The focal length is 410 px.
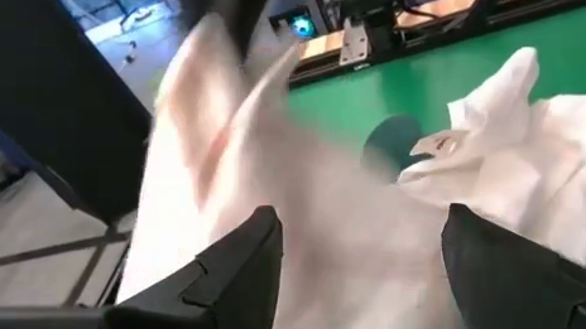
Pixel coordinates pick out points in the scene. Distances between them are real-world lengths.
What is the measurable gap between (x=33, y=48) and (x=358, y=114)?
60.85 inches

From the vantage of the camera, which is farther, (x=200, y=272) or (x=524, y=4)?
(x=524, y=4)

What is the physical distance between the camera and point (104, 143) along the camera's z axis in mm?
2028

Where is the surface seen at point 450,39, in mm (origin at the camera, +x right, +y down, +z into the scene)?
(267, -212, 670)

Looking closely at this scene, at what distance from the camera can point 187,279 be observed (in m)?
0.069

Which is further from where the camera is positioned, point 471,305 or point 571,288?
point 471,305

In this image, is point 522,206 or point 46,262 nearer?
point 522,206

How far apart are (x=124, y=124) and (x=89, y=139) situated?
17.6 cm

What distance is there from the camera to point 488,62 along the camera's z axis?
1.935ft

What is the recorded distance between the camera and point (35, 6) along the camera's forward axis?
1553mm

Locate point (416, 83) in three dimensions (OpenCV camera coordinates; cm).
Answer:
(19.4, -12.7, 62.5)

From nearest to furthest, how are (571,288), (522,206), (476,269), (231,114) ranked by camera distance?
(571,288)
(476,269)
(231,114)
(522,206)

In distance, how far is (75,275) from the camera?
2198mm

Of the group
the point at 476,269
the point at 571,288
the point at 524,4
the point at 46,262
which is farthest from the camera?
the point at 46,262

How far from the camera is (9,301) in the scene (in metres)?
2.259

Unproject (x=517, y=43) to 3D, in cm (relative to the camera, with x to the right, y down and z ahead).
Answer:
(34.3, -18.5, 59.4)

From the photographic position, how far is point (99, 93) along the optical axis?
6.093ft

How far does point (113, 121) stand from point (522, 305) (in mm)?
2105

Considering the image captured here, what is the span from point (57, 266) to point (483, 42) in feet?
8.001

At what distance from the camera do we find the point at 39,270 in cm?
236.4

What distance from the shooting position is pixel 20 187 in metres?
3.364

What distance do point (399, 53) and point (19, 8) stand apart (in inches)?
58.76

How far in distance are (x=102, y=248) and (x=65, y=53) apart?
42.16 inches
